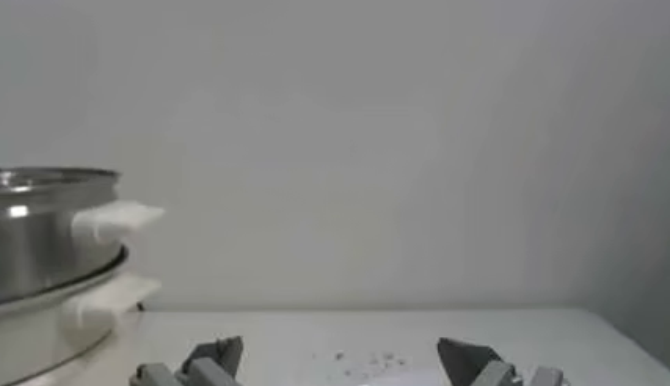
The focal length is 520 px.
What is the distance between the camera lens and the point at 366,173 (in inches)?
24.77

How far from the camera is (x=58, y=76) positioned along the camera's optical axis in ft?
1.961

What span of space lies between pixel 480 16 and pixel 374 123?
0.170 meters

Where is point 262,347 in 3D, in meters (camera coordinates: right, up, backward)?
(-0.079, -0.168, -0.548)

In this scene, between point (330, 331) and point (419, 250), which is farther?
point (419, 250)

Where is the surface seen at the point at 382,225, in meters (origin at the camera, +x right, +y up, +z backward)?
(0.058, -0.041, -0.640)

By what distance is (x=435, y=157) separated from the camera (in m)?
0.630

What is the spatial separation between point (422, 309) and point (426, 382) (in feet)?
0.623

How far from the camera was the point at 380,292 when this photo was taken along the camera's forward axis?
0.652 meters

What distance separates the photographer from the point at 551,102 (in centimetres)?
62.6

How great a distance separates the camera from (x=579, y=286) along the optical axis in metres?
0.660

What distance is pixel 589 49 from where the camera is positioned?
618 millimetres

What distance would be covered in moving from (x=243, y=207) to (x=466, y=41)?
1.075 feet

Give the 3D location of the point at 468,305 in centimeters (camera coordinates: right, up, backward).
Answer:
(17.2, -14.6, -66.3)

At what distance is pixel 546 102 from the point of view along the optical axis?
2.053 feet

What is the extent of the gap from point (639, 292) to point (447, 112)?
1.131 ft

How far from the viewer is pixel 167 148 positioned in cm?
61.4

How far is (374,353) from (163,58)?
16.11 inches

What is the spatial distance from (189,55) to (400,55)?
24.5 cm

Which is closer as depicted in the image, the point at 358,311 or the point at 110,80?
the point at 110,80
